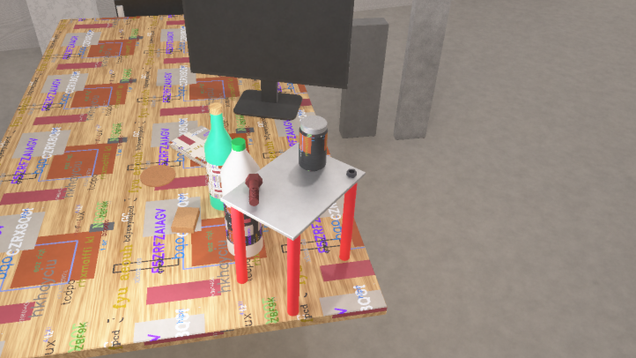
Q: Which of the bolt @ column 254, row 188 and the monitor @ column 268, row 36 is the camera farther from?
A: The monitor.
Q: Depth estimate for the spot at column 240, row 341, please. A rough figure will do.
A: Around 2.0 meters.
Q: Estimate the camera's range to the box @ column 185, row 220. A rough figure will do.
A: Around 1.4 meters.
Q: Calculate the distance from the monitor @ column 268, row 36 to the jar @ column 313, row 143. A rough figure will do.
A: Around 0.7 meters.
Q: How far into the scene is the jar @ column 313, row 143, counting from the camera? A rough figure will do.
A: Around 1.1 meters.
